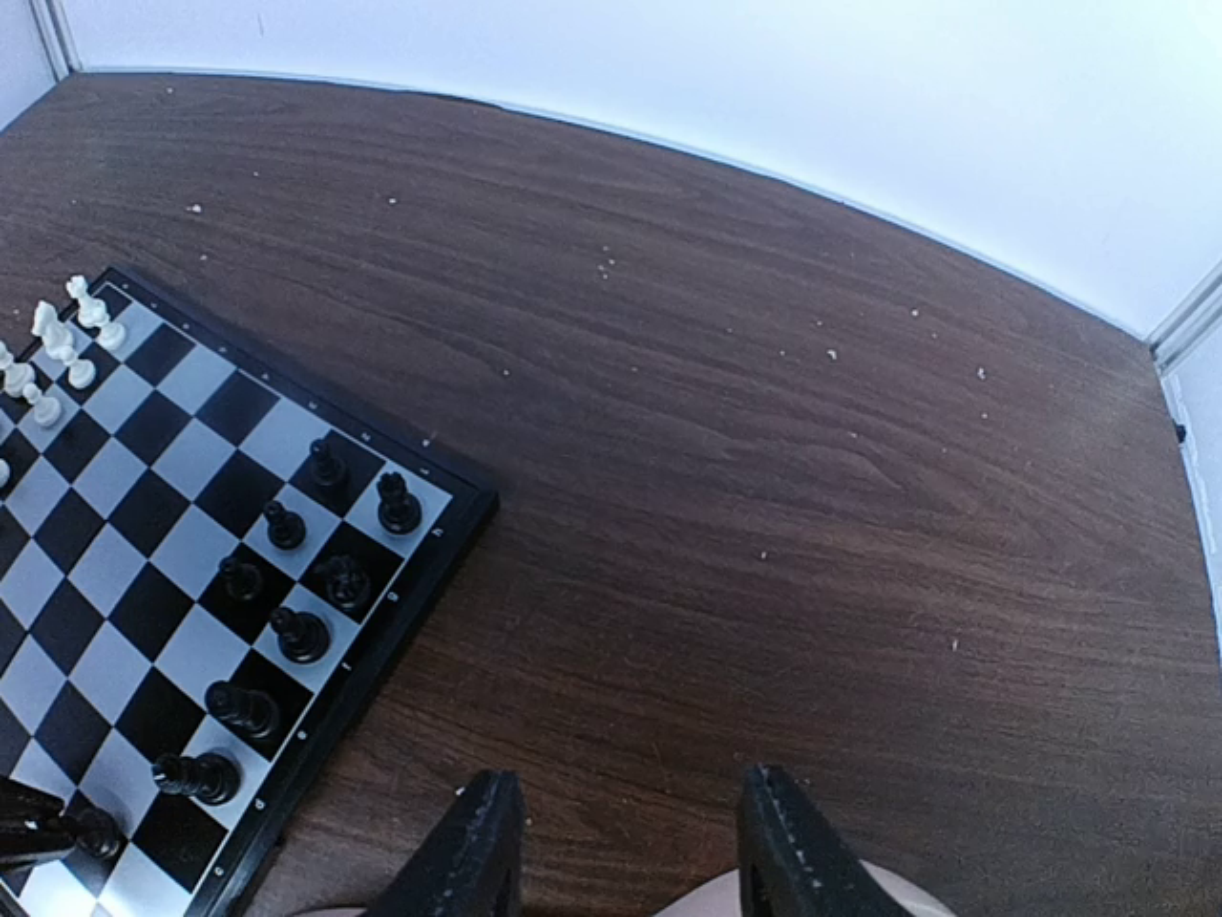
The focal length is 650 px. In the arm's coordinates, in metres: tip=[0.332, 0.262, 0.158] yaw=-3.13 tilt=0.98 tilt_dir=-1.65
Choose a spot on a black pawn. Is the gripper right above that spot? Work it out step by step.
Black pawn: pixel (302, 639)
Where the gripper would land: (576, 813)
Error right in the picture ≈ -0.101 m
Error up in the picture ≈ 0.052 m
Picture right, in the arm's axes = (cos(yaw), sin(yaw)) = (cos(-3.13), sin(-3.13)) = (-1.000, -0.012)
Picture up, in the arm's axes = (-sin(yaw), cos(yaw)) = (0.012, -1.000)
Move = error right × picture right + error up × picture up = -0.101 × (-1.000, -0.012) + 0.052 × (0.012, -1.000) = (0.102, -0.051) m
New position = tip + move = (0.332, 0.262) + (0.102, -0.051) = (0.434, 0.211) m
Distance to move = √(0.102² + (-0.051)²) = 0.114 m
Lined up (within 0.02 m)? 0.114 ≥ 0.02, so no
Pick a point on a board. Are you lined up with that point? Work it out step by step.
Board: pixel (146, 486)
Where the gripper would land: (576, 813)
Error right in the picture ≈ -0.196 m
Error up in the picture ≈ 0.110 m
Picture right, in the arm's axes = (cos(yaw), sin(yaw)) = (cos(-3.13), sin(-3.13)) = (-1.000, -0.012)
Picture up, in the arm's axes = (-sin(yaw), cos(yaw)) = (0.012, -1.000)
Move = error right × picture right + error up × picture up = -0.196 × (-1.000, -0.012) + 0.110 × (0.012, -1.000) = (0.197, -0.108) m
New position = tip + move = (0.332, 0.262) + (0.197, -0.108) = (0.529, 0.154) m
Distance to move = √(0.197² + (-0.108)²) = 0.225 m
Lined up (within 0.02 m)? 0.225 ≥ 0.02, so no
